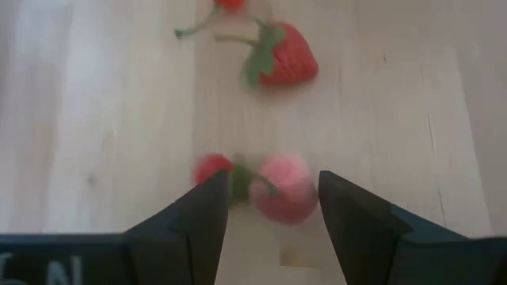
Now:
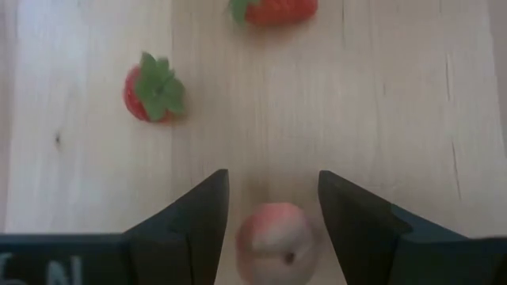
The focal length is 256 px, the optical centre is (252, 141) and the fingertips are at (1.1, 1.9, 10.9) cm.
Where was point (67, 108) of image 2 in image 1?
[100, 151]
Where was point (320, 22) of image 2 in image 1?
[321, 83]
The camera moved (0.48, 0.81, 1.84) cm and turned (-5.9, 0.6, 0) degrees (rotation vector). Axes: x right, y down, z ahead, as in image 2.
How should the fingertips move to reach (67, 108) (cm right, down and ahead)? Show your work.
In image 1: (100, 151)
Lens distortion: small
With the camera's turn undone = (100, 151) rotated by (5.9, -0.6, 0) degrees = (96, 125)
Disparity in x = 96 - 67 = 29 px
Pixels from centre = 96 - 252 = -156 px
Depth = (focal length · move right - pixels from centre · move ahead) / disparity = (256 · 0.48 - (-156) · 1.84) / 29 = (122.88 - (-287.04)) / 29 = 409.92 / 29 = 14.1 cm
Right of the camera = (x - centre x) · depth / focal length = (67 - 252) · 14.1 / 256 = -10.2 cm
Down from the camera = (y - centre y) · depth / focal length = (108 - 141) · 14.1 / 256 = -1.8 cm
From the fingertips = (right, down, depth) - fingertips = (-10.2, -1.8, 14.1) - (1.1, 1.9, 10.9) = (-11.3, -3.7, 3.2) cm
Between the fingers? no
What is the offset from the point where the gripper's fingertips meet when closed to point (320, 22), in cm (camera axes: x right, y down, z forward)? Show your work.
In image 1: (321, 83)
Lens distortion: small
With the camera's turn undone = (321, 83) rotated by (5.9, -0.6, 0) degrees = (320, 55)
Disparity in y = 55 - 22 = 33 px
Pixels from centre = 55 - 141 = -86 px
Depth = (focal length · move down - pixels from centre · move ahead) / disparity = (256 · 0.81 - (-86) · 1.84) / 33 = (207.36 - (-158.24)) / 33 = 365.6 / 33 = 11.1 cm
Right of the camera = (x - centre x) · depth / focal length = (320 - 252) · 11.1 / 256 = 2.9 cm
Down from the camera = (y - centre y) · depth / focal length = (22 - 141) · 11.1 / 256 = -5.2 cm
From the fingertips = (right, down, depth) - fingertips = (2.9, -5.2, 11.1) - (1.1, 1.9, 10.9) = (1.8, -7.1, 0.2) cm
Between the fingers? no
